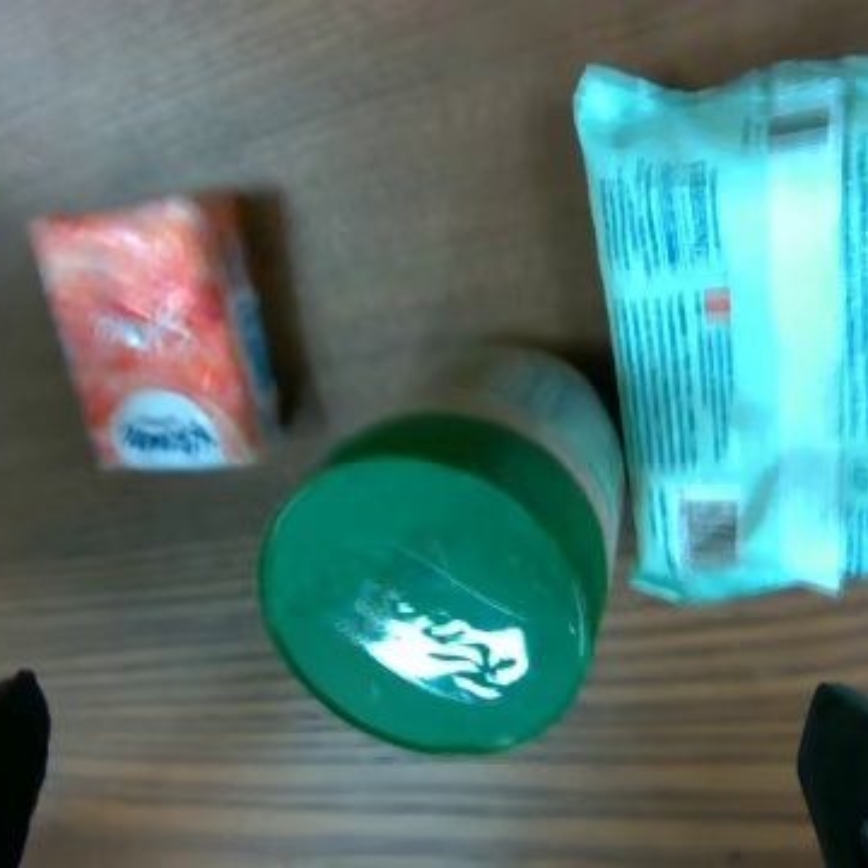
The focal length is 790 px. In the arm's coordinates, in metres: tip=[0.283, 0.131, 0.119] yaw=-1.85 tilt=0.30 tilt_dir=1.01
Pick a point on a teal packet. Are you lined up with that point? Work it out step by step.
Teal packet: at (787, 184)
Where the gripper would land: (499, 548)
Error right in the image: about 0.043 m
Error up in the image: about 0.060 m
Image right, in the arm's axes = (cos(yaw), sin(yaw)) = (cos(-1.85), sin(-1.85)) = (-0.276, -0.961)
Image up, in the arm's axes = (-sin(yaw), cos(yaw)) = (0.961, -0.276)
Move = error right * image right + error up * image up = 0.043 * (-0.276, -0.961) + 0.060 * (0.961, -0.276) = (0.046, -0.058) m
Target = tip + move = (0.283, 0.131) + (0.046, -0.058) = (0.329, 0.073) m
Distance to move = sqrt(0.046^2 + (-0.058)^2) = 0.074 m
Lined up (within 0.02 m)? 0.074 >= 0.02, so no
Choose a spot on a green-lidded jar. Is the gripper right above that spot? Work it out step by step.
Green-lidded jar: at (440, 543)
Where the gripper would land: (499, 548)
Error right in the image: about -0.010 m
Error up in the image: about 0.000 m
Image right, in the arm's axes = (cos(yaw), sin(yaw)) = (cos(-1.85), sin(-1.85)) = (-0.276, -0.961)
Image up, in the arm's axes = (-sin(yaw), cos(yaw)) = (0.961, -0.276)
Move = error right * image right + error up * image up = -0.010 * (-0.276, -0.961) + 0.000 * (0.961, -0.276) = (0.003, 0.010) m
Target = tip + move = (0.283, 0.131) + (0.003, 0.010) = (0.286, 0.141) m
Distance to move = sqrt(0.003^2 + 0.010^2) = 0.010 m
Lined up (within 0.02 m)? 0.010 < 0.02, so yes
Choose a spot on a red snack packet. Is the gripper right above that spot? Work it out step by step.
Red snack packet: at (150, 292)
Where the gripper would land: (499, 548)
Error right in the image: about -0.105 m
Error up in the image: about 0.030 m
Image right, in the arm's axes = (cos(yaw), sin(yaw)) = (cos(-1.85), sin(-1.85)) = (-0.276, -0.961)
Image up, in the arm's axes = (-sin(yaw), cos(yaw)) = (0.961, -0.276)
Move = error right * image right + error up * image up = -0.105 * (-0.276, -0.961) + 0.030 * (0.961, -0.276) = (0.058, 0.093) m
Target = tip + move = (0.283, 0.131) + (0.058, 0.093) = (0.341, 0.224) m
Distance to move = sqrt(0.058^2 + 0.093^2) = 0.110 m
Lined up (within 0.02 m)? 0.110 >= 0.02, so no
